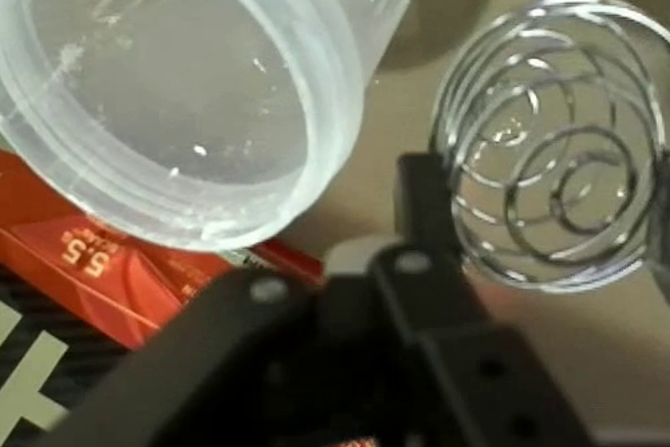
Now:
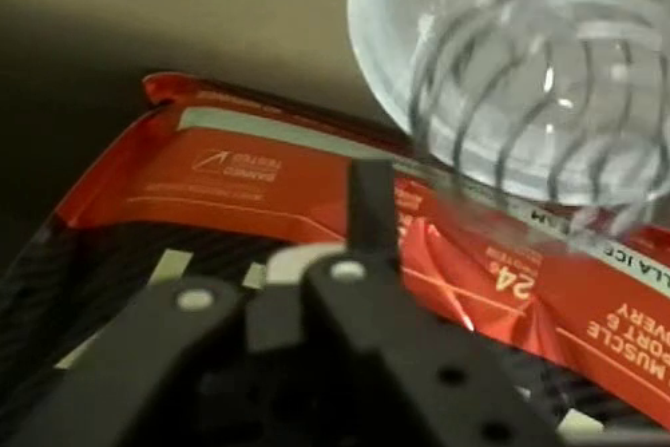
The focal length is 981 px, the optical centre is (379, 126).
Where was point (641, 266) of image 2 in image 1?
hidden
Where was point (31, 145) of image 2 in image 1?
out of view
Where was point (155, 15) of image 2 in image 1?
out of view
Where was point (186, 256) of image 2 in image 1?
out of view
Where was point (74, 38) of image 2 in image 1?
out of view
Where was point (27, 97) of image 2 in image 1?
out of view
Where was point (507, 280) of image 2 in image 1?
hidden
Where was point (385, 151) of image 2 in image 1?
hidden
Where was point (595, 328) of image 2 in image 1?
hidden
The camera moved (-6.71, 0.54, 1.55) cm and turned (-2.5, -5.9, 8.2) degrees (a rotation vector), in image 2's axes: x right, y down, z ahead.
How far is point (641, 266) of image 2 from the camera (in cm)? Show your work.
In image 1: hidden, so can't triangulate
Estimated depth ≈ 38.5 cm
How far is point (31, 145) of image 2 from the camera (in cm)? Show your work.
In image 1: out of view, so can't triangulate
Estimated depth ≈ 53.0 cm
